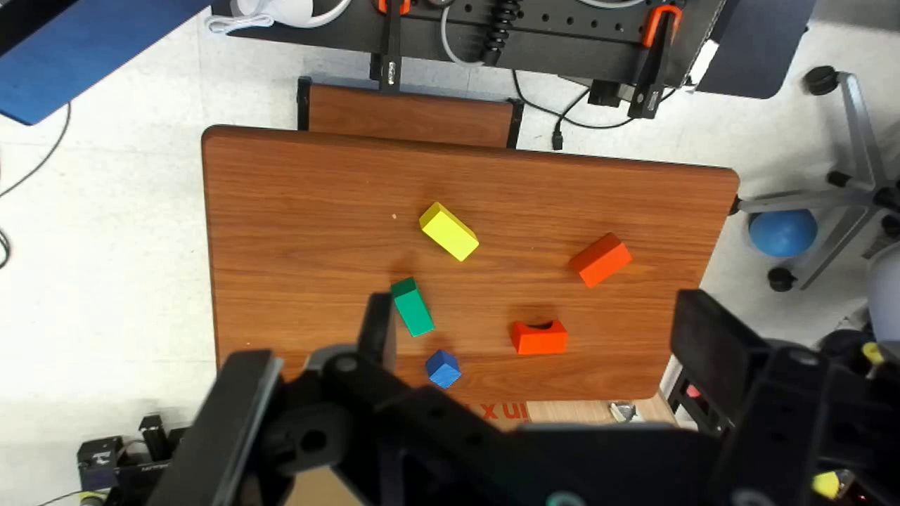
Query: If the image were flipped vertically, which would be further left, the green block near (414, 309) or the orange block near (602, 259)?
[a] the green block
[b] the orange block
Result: [a]
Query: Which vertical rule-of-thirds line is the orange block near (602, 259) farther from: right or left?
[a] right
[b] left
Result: [b]
